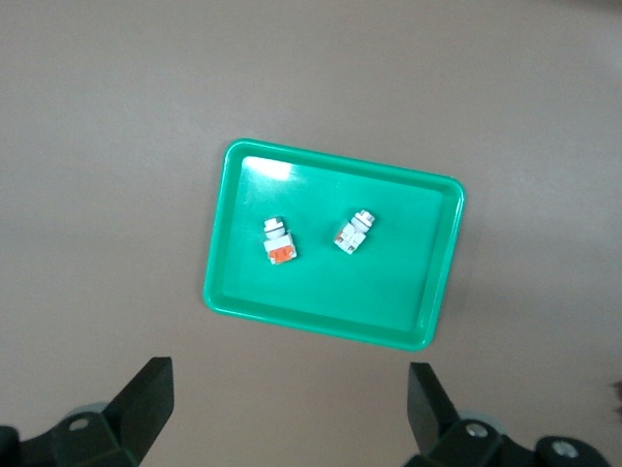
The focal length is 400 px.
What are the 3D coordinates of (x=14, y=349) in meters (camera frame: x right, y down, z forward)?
(-0.458, 0.180, 0.621)

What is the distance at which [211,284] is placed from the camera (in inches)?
22.96

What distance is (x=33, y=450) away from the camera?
0.102m

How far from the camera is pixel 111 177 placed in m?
0.584

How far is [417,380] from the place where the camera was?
0.136m

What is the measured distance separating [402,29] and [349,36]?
7.3 cm

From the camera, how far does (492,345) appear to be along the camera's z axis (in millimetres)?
591

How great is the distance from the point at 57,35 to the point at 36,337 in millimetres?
447

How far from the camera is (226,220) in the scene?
577 mm

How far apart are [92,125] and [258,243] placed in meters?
0.293

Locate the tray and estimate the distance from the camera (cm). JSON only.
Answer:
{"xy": [323, 328], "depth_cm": 57.9}

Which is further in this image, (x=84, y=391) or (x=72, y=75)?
(x=84, y=391)

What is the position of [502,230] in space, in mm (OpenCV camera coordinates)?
(276, -4, 571)

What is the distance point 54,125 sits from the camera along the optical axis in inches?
22.76

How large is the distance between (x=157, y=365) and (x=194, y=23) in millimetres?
545

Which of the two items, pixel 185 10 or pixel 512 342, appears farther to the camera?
pixel 512 342

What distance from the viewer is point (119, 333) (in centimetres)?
61.2

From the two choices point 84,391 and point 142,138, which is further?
point 84,391
